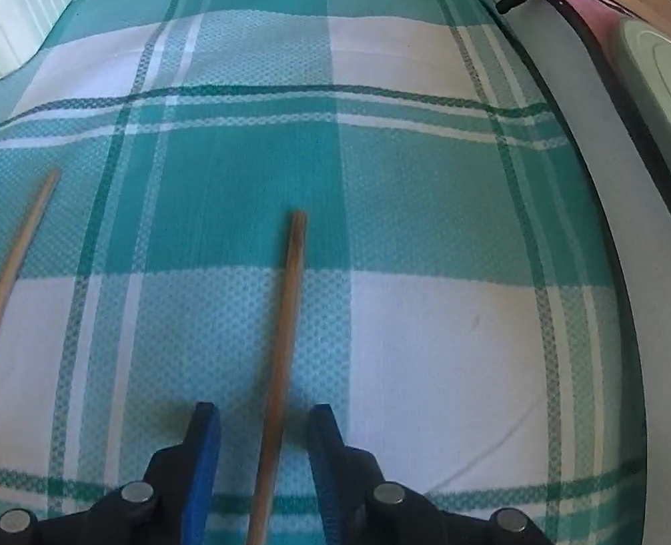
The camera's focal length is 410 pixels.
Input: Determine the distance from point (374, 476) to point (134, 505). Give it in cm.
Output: 5.3 cm
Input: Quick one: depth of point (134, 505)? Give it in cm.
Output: 6.3 cm
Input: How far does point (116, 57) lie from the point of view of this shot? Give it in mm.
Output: 182 mm
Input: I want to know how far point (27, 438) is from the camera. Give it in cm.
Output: 10.3 cm
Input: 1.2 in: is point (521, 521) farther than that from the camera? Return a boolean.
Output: true
